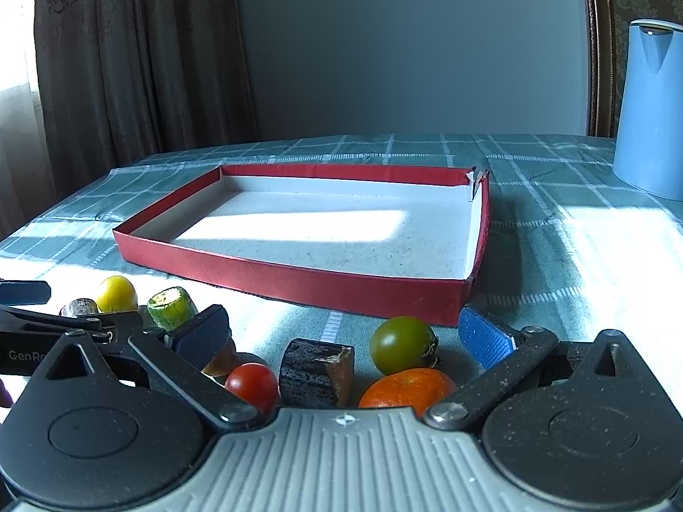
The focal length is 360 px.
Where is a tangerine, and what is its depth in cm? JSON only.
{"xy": [418, 387], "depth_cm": 13.0}
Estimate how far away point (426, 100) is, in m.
1.09
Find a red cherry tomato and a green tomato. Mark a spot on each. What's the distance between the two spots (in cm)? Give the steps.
Red cherry tomato: at (253, 383), depth ≈ 15.4 cm
Green tomato: at (402, 342), depth ≈ 16.0 cm
Difference across the image ≈ 7.3 cm
Depth difference = 16.0 - 15.4 = 0.6 cm
Distance = sqrt(difference across the image^2 + depth difference^2) = sqrt(7.3^2 + 0.6^2) = 7.3 cm
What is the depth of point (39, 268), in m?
0.30
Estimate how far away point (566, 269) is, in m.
0.23
